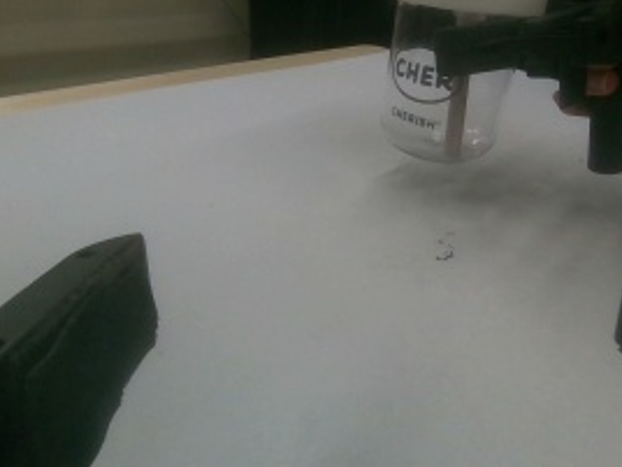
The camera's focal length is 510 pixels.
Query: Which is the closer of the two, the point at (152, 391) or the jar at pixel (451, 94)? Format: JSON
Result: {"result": "point at (152, 391)"}
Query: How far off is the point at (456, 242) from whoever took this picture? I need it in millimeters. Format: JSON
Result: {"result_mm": 275}
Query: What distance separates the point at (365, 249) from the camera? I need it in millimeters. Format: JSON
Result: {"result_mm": 264}
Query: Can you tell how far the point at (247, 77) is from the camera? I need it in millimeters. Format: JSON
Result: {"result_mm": 488}
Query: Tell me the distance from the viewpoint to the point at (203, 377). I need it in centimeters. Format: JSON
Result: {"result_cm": 18.8}
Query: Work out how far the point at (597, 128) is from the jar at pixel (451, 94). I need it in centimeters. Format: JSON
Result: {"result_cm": 9.7}
